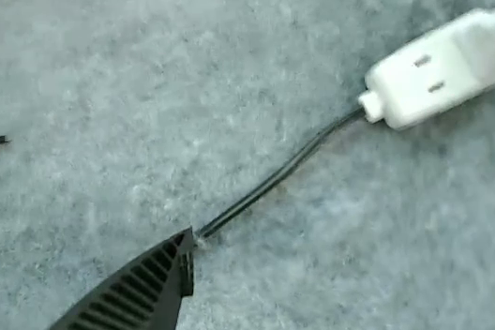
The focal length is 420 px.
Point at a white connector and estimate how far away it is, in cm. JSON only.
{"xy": [461, 58], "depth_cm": 16.4}
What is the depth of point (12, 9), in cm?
22.6
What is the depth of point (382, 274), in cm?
18.3
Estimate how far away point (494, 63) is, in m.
0.163
